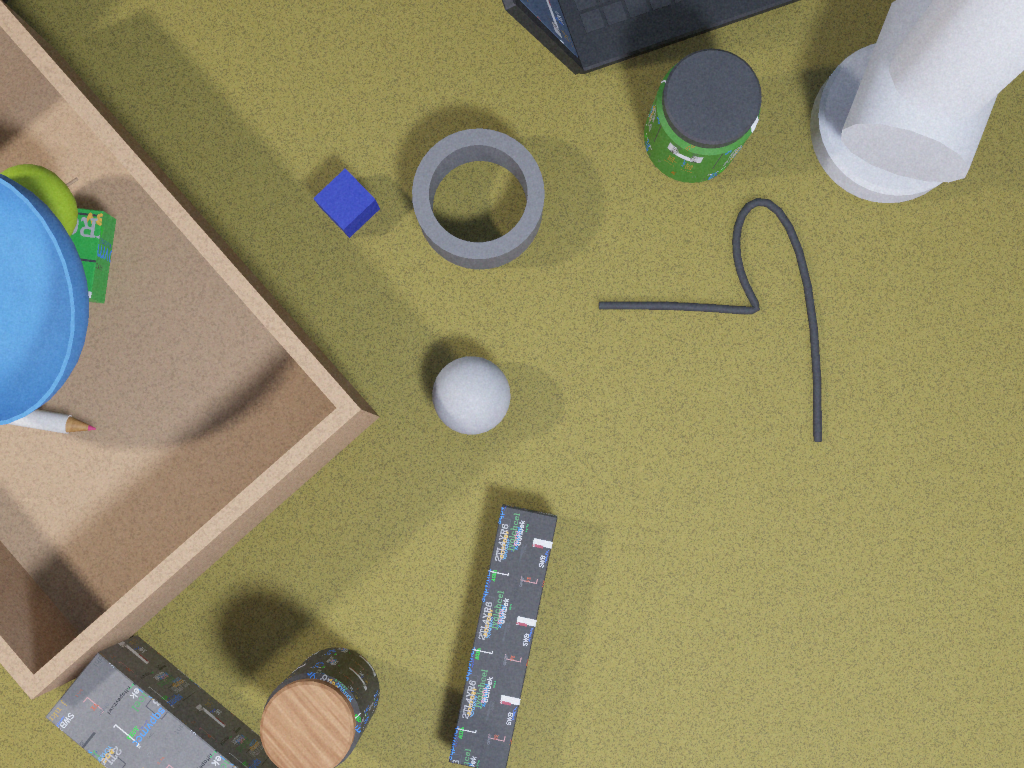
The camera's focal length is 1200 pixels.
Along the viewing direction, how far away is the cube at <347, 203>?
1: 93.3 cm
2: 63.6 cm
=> 1
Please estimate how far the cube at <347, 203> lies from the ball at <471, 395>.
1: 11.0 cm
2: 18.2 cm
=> 2
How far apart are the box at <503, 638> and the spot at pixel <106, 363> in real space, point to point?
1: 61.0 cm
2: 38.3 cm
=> 2
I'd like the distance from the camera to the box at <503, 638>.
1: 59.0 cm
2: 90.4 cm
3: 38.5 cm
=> 2
